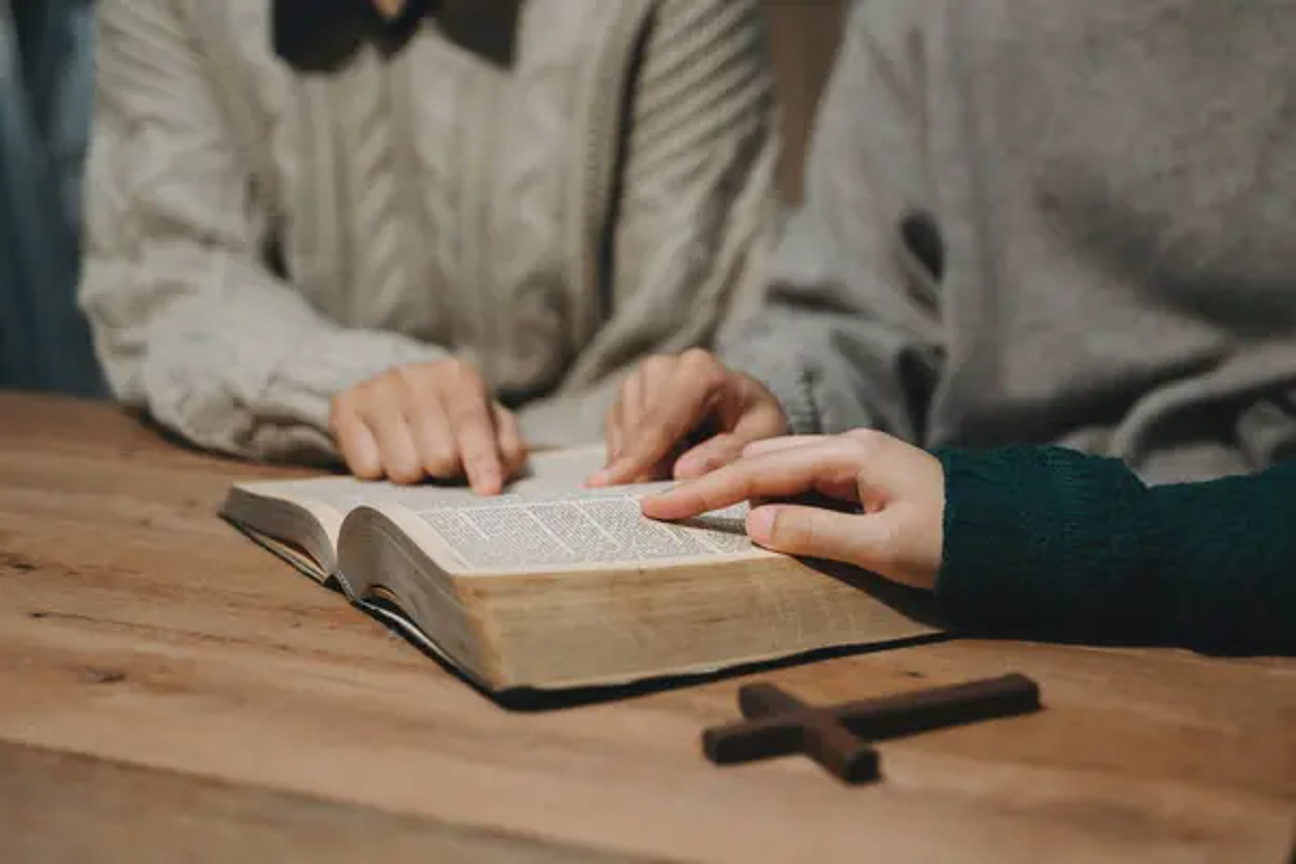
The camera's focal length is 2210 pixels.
How long would the open book on table be if I held it up to a ruler, in m? Just the number.

0.300

Report the depth value at the open book on table. Report lengths in m. Just the number.

0.891

